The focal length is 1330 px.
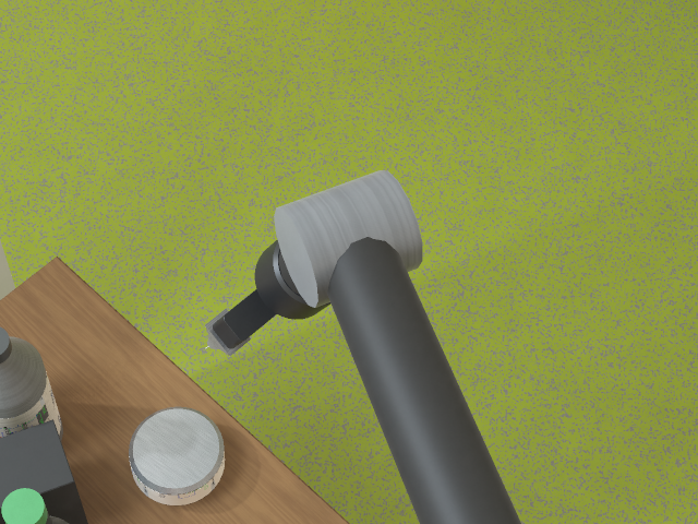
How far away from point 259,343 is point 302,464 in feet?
0.695

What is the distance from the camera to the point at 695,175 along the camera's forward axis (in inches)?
89.11

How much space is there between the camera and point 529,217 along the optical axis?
2.200m

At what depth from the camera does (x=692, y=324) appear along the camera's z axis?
2.107 metres

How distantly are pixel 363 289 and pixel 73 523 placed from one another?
1.329ft

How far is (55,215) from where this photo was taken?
215.5 cm

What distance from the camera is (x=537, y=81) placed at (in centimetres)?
235.5

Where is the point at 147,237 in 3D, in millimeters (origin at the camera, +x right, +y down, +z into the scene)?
(-325, -40, 2141)

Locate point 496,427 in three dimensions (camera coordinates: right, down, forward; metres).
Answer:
(0.222, 0.248, 1.995)

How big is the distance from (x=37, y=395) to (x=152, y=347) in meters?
0.178

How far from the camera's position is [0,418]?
3.647 ft

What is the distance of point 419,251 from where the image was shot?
38.26 inches

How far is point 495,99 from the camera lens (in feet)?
7.639

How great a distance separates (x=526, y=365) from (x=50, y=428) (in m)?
1.074

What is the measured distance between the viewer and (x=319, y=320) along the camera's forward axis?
2.077 m

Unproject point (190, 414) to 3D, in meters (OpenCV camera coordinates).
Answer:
(-0.144, 0.138, 1.201)
